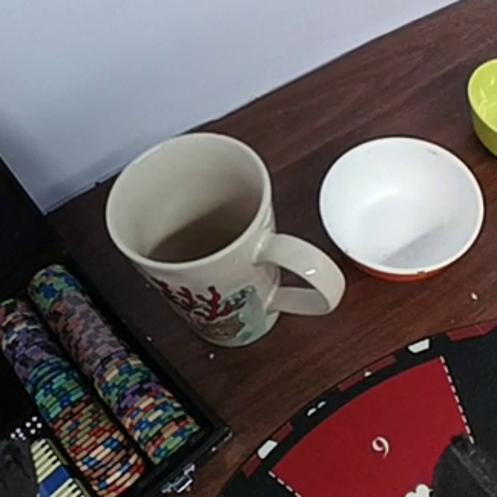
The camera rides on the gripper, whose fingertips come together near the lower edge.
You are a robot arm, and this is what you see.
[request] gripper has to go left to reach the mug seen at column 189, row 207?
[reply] yes
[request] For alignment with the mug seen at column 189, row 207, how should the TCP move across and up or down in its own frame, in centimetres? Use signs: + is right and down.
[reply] (-3.2, 5.5)
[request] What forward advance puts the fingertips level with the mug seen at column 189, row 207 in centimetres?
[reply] 24.7
